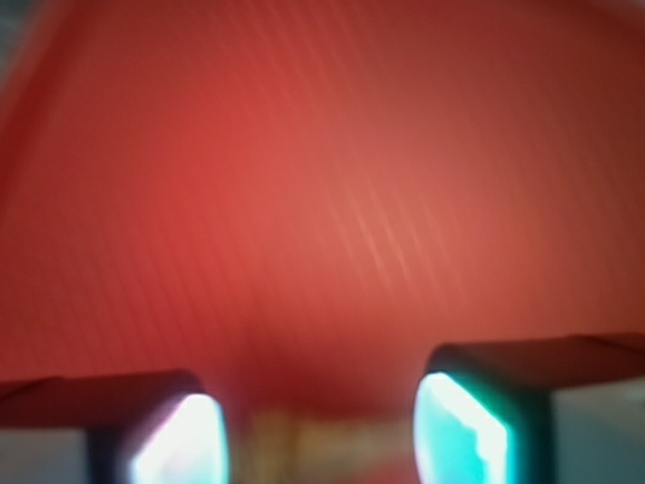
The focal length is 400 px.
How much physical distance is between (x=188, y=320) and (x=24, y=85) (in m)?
0.121

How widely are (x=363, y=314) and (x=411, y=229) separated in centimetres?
3.8

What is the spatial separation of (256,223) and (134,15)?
10.7cm

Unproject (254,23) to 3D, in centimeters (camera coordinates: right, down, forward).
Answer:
(-2.8, -9.2, 16.7)

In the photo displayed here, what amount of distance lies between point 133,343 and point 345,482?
0.099 meters

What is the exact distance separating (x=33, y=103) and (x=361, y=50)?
0.139 metres

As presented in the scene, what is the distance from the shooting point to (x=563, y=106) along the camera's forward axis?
160 millimetres

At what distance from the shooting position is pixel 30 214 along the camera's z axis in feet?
0.525

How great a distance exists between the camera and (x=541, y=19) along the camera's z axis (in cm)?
16.3

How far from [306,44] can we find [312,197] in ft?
0.212

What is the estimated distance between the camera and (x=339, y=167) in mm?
159

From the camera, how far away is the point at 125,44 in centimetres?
16.7

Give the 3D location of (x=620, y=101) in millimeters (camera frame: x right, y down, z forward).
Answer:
(125, -59, 159)

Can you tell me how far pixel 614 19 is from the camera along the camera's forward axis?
0.158 m

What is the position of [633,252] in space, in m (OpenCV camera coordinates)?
(0.126, 0.004, 0.153)

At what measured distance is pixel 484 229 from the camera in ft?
0.509

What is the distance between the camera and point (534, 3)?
16.3 centimetres

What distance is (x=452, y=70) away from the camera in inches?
6.40
